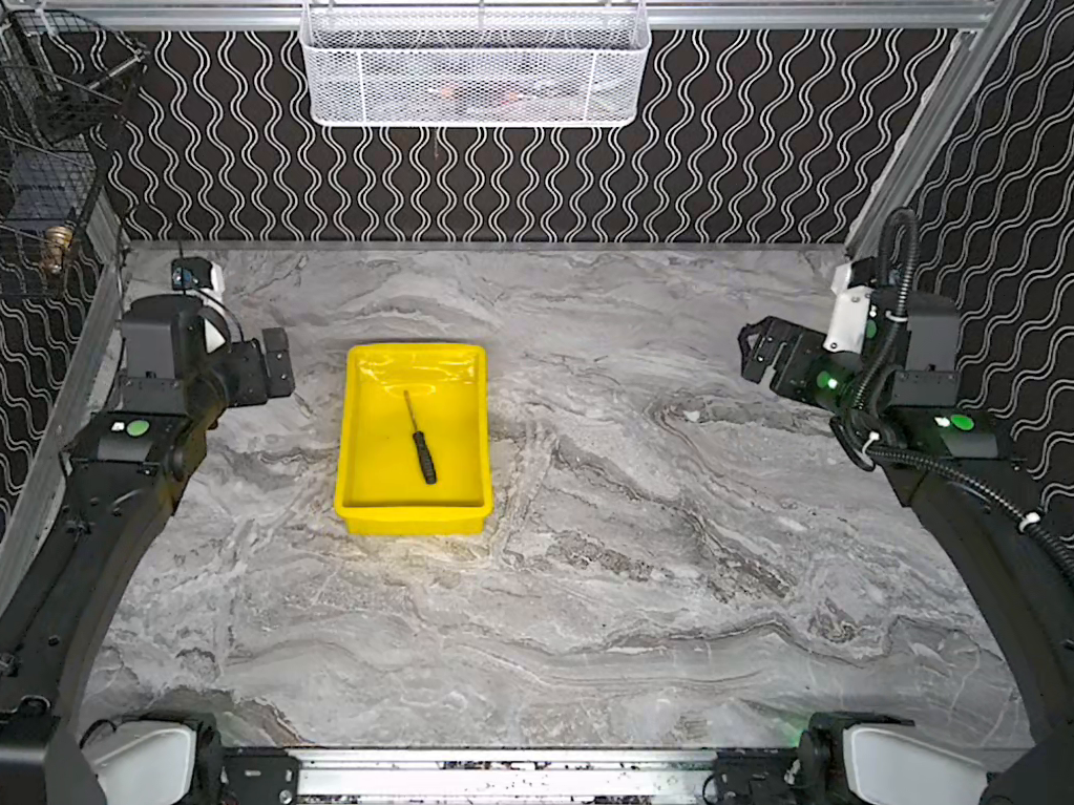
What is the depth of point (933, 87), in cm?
104.0
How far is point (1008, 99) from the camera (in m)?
0.949
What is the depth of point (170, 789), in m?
0.623
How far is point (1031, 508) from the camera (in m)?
0.512
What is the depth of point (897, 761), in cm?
59.8
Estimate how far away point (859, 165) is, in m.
1.151
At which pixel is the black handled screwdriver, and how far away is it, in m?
(428, 473), 0.964 m
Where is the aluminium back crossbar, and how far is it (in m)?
(86, 13), 0.938 m
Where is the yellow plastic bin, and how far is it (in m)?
(381, 488), 0.959 m
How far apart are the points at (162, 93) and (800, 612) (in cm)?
102.5
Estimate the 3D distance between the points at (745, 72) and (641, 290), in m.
0.330
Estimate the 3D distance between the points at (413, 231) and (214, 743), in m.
0.787
